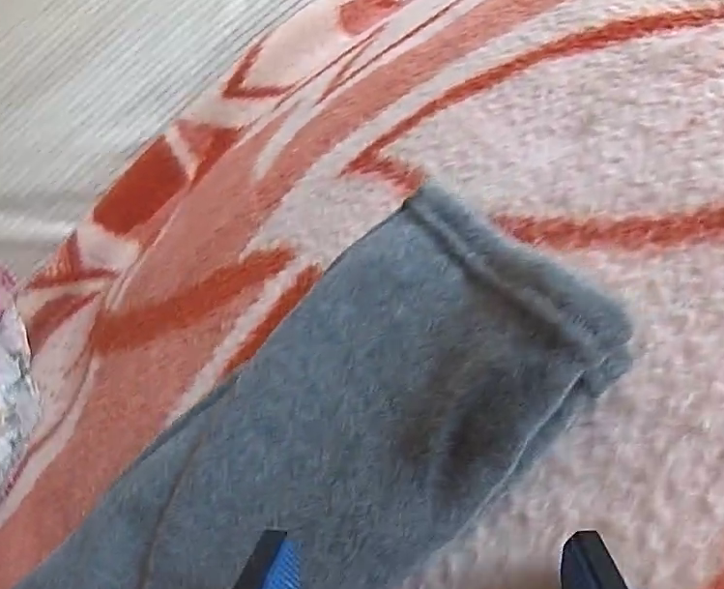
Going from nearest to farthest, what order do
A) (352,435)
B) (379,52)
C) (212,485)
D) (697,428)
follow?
1. (697,428)
2. (352,435)
3. (212,485)
4. (379,52)

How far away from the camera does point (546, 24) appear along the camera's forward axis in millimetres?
304

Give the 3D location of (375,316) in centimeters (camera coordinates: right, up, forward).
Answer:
(0.4, -0.7, 18.7)

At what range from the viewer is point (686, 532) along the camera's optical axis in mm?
106

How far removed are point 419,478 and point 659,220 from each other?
10.5 centimetres

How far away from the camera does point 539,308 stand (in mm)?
147

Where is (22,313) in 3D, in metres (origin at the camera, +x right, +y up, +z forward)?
(-0.409, -0.008, 0.635)

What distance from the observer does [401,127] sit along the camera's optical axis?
329 millimetres

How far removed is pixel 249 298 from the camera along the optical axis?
1.086 feet

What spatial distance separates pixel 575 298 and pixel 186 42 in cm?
58.5

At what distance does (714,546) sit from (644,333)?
0.061m

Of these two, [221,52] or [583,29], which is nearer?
[583,29]

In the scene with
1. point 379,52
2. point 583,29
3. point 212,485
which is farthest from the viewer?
point 379,52

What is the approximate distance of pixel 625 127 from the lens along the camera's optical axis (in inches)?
8.16

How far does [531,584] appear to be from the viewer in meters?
0.122

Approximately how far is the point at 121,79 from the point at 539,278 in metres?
0.592

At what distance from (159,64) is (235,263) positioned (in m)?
0.356

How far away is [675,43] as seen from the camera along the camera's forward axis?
0.732 ft

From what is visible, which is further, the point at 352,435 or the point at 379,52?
the point at 379,52

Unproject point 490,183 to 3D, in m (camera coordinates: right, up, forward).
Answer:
(0.053, 0.048, 0.244)

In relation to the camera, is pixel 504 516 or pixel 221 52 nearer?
pixel 504 516

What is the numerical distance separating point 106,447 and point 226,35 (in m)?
0.445

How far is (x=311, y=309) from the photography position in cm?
20.7
